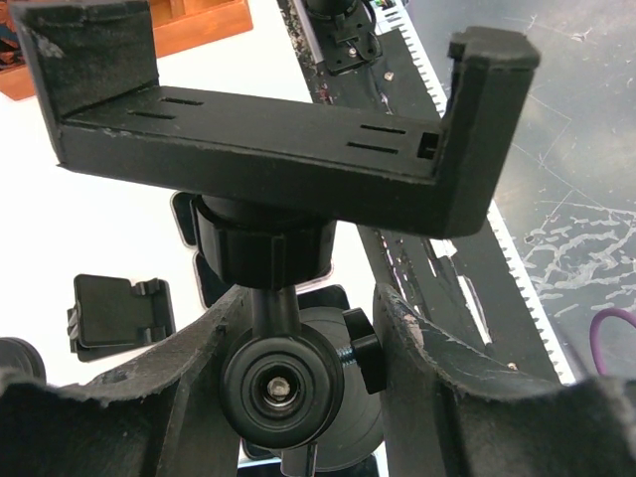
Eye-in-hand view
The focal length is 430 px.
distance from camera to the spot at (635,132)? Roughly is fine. 0.46 m
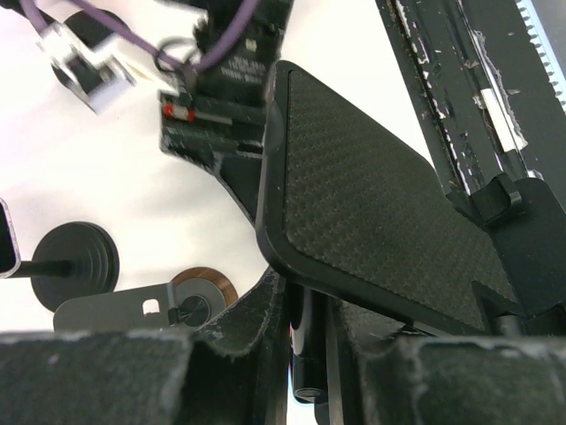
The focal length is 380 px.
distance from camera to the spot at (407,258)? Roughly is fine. 0.09 m
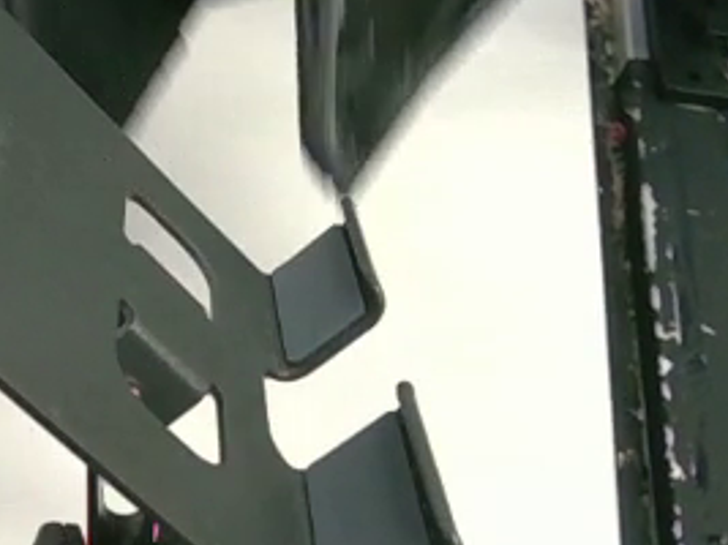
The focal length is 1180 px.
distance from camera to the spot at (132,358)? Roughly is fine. 0.11 m
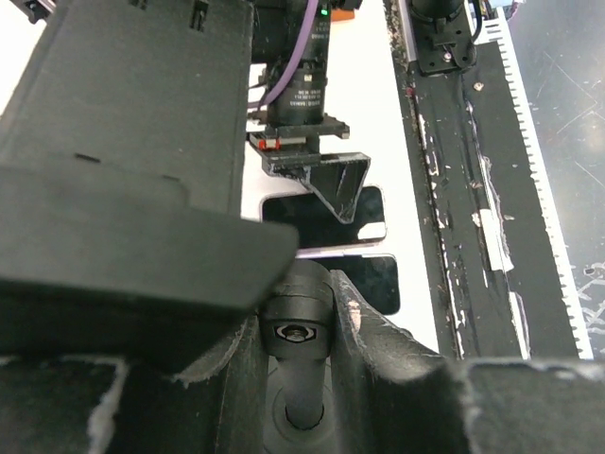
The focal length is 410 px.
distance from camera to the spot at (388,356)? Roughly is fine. 0.07 m
